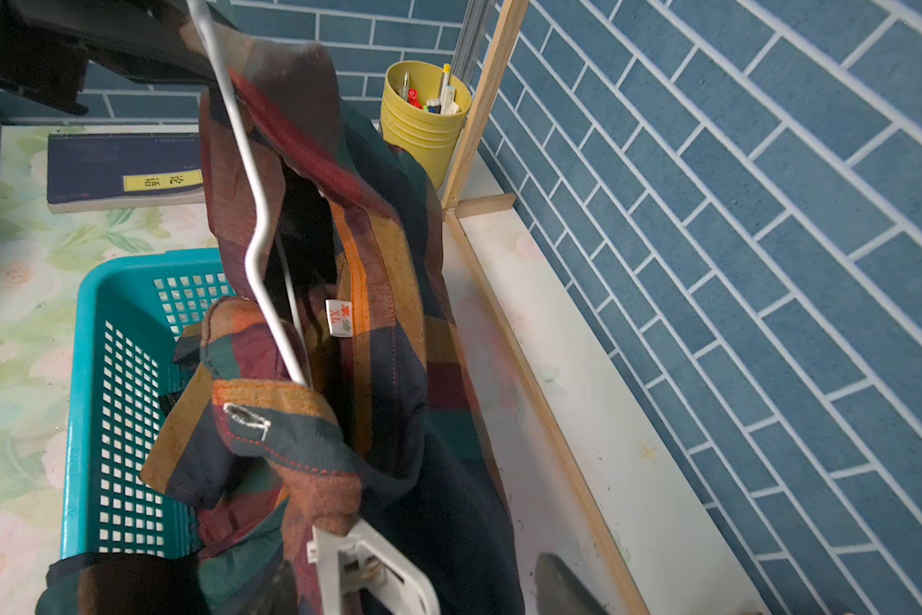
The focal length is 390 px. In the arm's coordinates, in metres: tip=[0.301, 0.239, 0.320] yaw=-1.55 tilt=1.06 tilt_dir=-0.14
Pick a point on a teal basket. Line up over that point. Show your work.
Teal basket: at (143, 295)
Going straight down, the gripper lands at: (314, 607)
Gap right in the picture ~ -0.191 m
Gap up in the picture ~ 0.226 m
Picture right, in the arm's axes = (cos(yaw), sin(yaw)) = (cos(-1.55), sin(-1.55)) = (0.021, -1.000)
Picture up, in the arm's axes = (-sin(yaw), cos(yaw)) = (1.000, 0.021)
Move = gap right * picture right + gap up * picture up = -0.191 * (0.021, -1.000) + 0.226 * (1.000, 0.021) = (0.222, 0.196) m
New position = tip + move = (0.301, 0.239) + (0.222, 0.196) = (0.523, 0.435) m
Distance to move = sqrt(0.222**2 + 0.196**2) = 0.296 m
Lined up already (within 0.02 m)? 0.296 >= 0.02, so no
